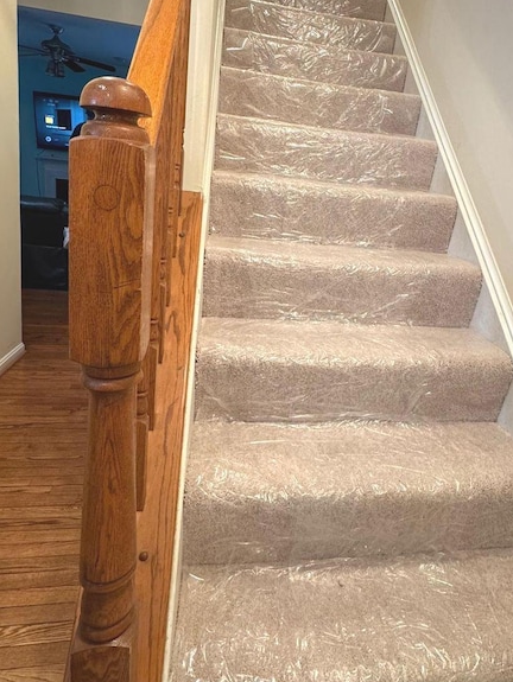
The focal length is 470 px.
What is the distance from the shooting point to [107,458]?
552 mm

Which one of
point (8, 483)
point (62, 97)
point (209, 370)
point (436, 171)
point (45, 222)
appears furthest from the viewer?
point (62, 97)

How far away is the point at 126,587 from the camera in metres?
0.62

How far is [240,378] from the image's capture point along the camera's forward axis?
1.18 meters

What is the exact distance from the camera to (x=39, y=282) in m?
4.46

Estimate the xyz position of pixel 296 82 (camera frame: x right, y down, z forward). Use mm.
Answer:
(158, -1037, 1741)

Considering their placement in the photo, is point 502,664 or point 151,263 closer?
point 151,263

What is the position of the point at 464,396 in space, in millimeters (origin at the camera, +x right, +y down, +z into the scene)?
(566, 146, 1247)

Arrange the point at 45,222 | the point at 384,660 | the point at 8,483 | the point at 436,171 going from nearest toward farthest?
the point at 384,660
the point at 436,171
the point at 8,483
the point at 45,222

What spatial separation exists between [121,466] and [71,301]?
0.20 meters

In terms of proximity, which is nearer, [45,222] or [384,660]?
[384,660]

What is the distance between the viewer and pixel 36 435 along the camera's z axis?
2.28m

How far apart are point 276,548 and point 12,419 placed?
1.79m

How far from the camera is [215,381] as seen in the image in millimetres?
1177

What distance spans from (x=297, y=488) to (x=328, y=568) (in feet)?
0.64

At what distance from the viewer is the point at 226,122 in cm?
157

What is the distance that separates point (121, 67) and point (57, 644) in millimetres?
6443

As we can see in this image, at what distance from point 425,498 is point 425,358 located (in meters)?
0.35

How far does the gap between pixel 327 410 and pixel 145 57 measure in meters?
0.90

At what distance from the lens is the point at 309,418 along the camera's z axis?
123cm

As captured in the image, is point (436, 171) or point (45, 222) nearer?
point (436, 171)

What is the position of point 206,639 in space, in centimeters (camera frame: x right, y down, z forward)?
(-8, 51, 90)

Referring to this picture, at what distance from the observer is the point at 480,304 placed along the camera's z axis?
4.57 ft
